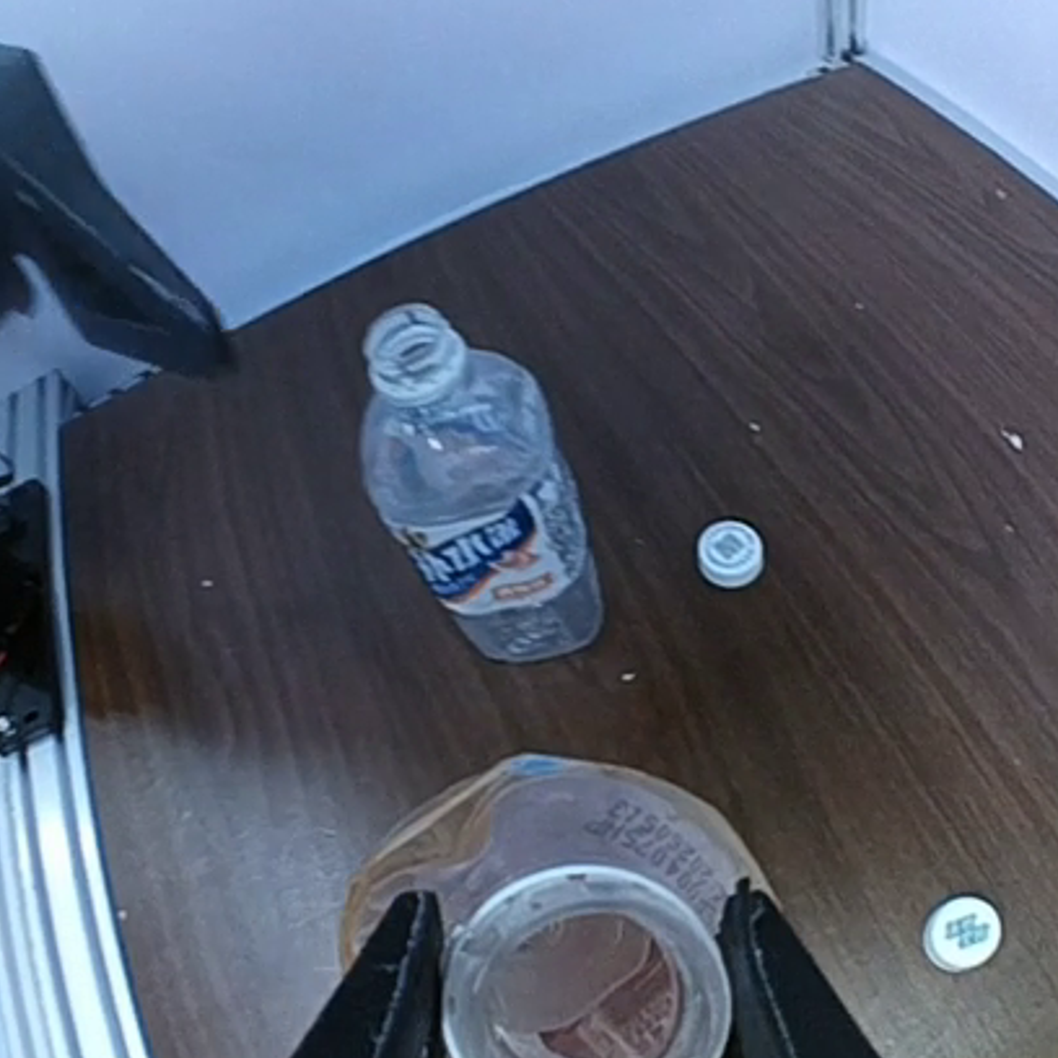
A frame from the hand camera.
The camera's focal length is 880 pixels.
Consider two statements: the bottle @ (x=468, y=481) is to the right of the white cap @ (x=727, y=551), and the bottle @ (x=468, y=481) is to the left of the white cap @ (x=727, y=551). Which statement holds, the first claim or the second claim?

the second claim

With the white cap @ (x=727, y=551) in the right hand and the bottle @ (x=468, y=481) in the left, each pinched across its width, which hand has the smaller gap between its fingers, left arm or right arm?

right arm

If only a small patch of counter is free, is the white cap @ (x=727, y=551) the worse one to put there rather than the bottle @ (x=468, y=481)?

no

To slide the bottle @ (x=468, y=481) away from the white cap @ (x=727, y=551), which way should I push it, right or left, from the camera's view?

left

